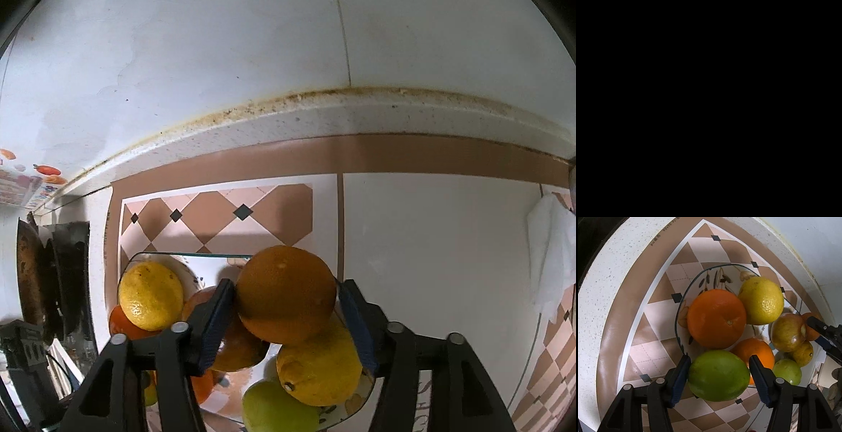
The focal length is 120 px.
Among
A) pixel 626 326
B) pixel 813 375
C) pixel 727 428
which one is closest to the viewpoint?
pixel 626 326

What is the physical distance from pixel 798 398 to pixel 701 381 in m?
0.075

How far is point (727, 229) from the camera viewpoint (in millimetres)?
164

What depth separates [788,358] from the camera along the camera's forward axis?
194 millimetres

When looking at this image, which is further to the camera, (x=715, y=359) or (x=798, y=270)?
(x=798, y=270)

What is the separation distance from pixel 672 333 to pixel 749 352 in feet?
0.317

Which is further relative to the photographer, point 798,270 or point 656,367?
point 798,270

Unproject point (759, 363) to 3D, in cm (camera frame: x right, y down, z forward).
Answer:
(4.1, 3.3, 9.1)

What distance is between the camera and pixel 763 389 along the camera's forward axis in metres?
0.070

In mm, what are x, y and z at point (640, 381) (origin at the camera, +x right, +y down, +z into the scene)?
(-100, 78, 134)

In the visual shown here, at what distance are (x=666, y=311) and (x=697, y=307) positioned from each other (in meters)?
0.058

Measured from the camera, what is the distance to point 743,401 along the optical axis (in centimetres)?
18.8

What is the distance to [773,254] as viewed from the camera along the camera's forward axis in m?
0.194

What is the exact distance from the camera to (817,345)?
0.279 meters

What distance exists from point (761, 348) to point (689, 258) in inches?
5.93

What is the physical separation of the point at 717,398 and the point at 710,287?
0.405 ft

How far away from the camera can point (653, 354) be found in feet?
0.461

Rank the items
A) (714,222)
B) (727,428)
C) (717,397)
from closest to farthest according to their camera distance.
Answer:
(717,397) → (714,222) → (727,428)

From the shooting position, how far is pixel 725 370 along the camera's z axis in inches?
3.55

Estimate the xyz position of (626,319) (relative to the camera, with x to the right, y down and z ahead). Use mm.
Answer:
(-107, -6, 128)

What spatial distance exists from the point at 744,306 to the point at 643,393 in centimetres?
12.6

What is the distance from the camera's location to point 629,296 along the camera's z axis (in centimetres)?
12.8

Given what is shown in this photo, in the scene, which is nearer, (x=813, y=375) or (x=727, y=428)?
(x=727, y=428)
